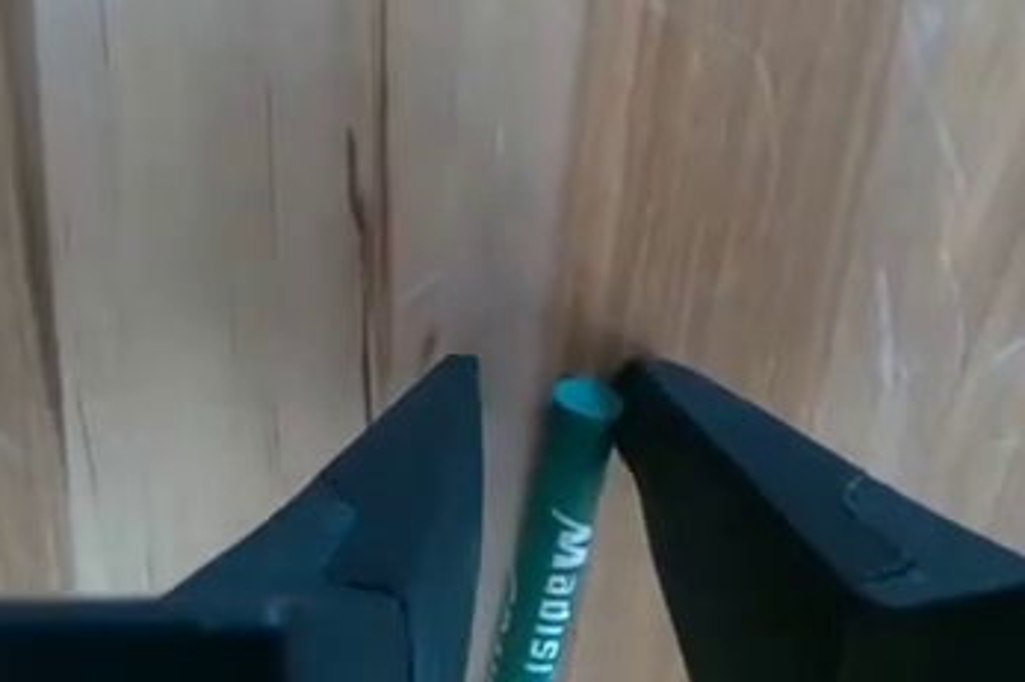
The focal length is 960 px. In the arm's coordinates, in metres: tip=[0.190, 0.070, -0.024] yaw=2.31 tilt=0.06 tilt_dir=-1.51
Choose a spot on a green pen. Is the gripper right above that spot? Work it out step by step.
Green pen: at (553, 550)
Where the gripper would land: (565, 390)
Offset right in the picture ≈ -0.001 m
Offset up in the picture ≈ -0.016 m
Picture right, in the arm's axes = (cos(yaw), sin(yaw)) = (cos(2.31), sin(2.31)) = (-0.674, 0.739)
Picture up, in the arm's axes = (-sin(yaw), cos(yaw)) = (-0.739, -0.674)
Move = offset right · picture right + offset up · picture up = -0.001 · (-0.674, 0.739) + (-0.016) · (-0.739, -0.674) = (0.012, 0.010) m
New position = tip + move = (0.190, 0.070) + (0.012, 0.010) = (0.202, 0.080) m
Length of the move = √(0.012² + 0.010²) = 0.016 m
Lined up (within 0.02 m)? 0.016 < 0.02, so yes
